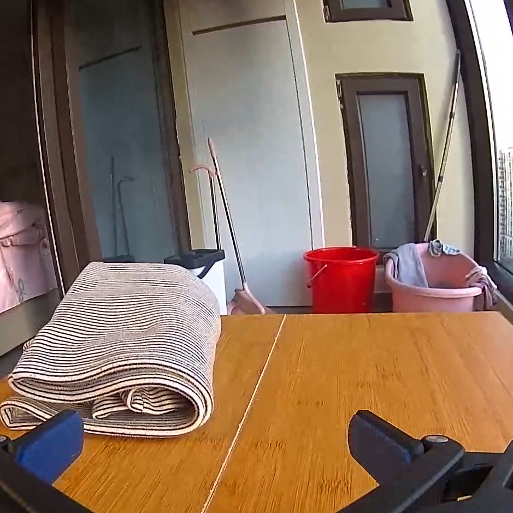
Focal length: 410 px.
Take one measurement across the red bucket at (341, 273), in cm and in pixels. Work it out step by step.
True span ≈ 29.2 cm
Edge pixels: (308, 280), (374, 280)
Span in the image = 374 − 308 = 66 px
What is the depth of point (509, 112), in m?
1.212
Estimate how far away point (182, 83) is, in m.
1.854
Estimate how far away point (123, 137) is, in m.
1.919
